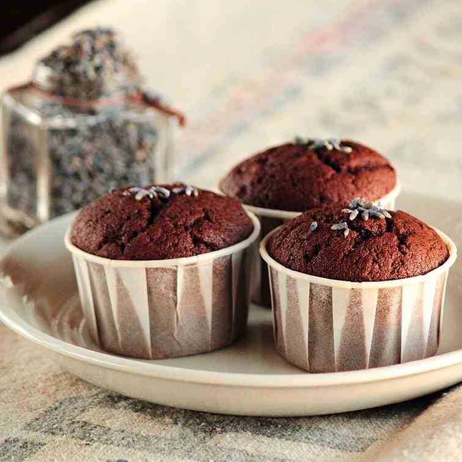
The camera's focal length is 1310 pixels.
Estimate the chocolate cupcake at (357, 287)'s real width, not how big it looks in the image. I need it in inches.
2.3 inches
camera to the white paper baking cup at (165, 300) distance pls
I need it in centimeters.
45.3 centimeters
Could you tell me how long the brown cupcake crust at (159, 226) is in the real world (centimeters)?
6.3 centimeters
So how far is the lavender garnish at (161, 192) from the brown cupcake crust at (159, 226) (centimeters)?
2.0 centimeters
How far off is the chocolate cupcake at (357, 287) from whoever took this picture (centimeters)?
42.7 centimeters
